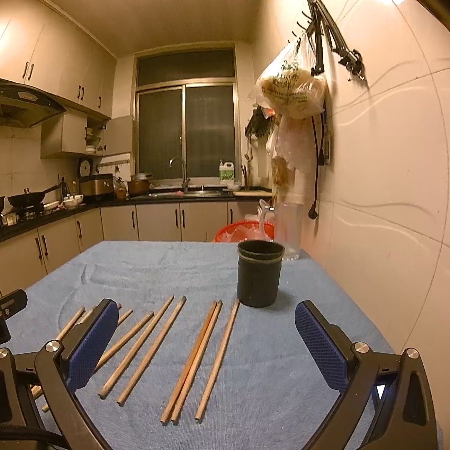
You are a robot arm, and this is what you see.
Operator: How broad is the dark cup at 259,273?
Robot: The dark cup at 259,273 is roughly 2.8 inches across.
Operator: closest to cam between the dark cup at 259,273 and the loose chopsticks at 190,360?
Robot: Of the loose chopsticks at 190,360 and the dark cup at 259,273, the one nearer the lens is the loose chopsticks.
